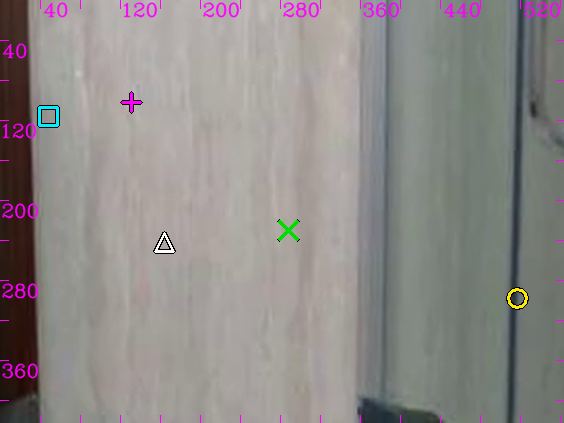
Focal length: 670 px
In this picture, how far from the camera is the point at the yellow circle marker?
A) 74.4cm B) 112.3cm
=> A
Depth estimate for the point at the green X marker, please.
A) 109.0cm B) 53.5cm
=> A
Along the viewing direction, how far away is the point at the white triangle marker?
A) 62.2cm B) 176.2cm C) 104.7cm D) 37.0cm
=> C
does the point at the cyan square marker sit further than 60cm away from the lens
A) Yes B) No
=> A
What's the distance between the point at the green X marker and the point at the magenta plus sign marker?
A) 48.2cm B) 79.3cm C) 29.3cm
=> C
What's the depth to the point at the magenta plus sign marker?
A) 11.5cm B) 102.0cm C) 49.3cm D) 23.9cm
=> B
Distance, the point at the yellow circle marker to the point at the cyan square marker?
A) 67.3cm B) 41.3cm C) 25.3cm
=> A
